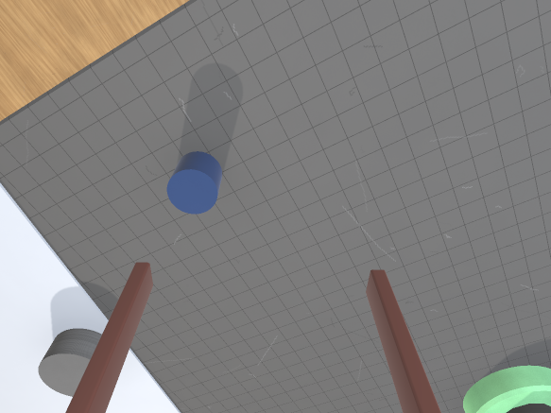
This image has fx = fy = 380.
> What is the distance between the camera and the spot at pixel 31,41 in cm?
85.9 cm
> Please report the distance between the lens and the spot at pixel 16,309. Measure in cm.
29.7 cm
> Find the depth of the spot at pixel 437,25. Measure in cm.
20.3 cm
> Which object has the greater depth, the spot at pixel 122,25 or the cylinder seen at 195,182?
The spot at pixel 122,25
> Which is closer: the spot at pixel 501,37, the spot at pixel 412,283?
The spot at pixel 501,37
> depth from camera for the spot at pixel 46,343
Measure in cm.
31.7 cm
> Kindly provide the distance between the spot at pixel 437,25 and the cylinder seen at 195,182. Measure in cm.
15.3 cm
